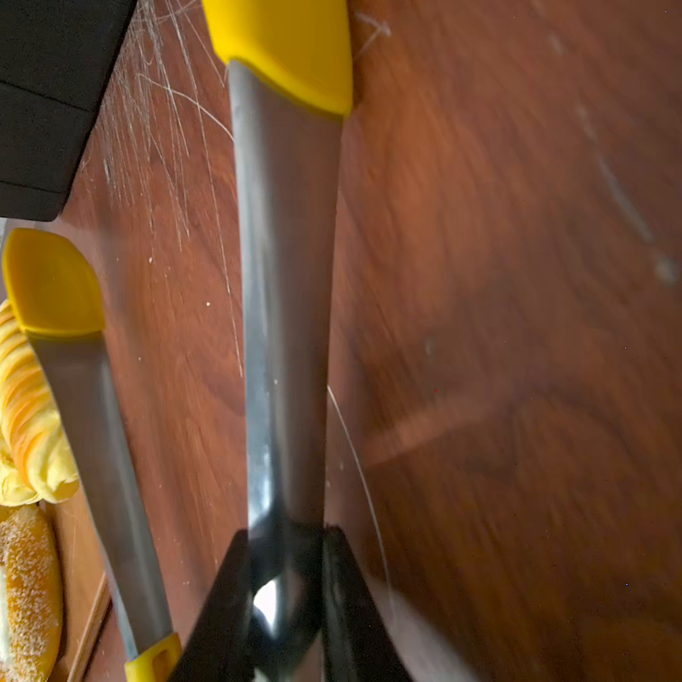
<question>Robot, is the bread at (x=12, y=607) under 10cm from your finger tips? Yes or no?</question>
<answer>No</answer>
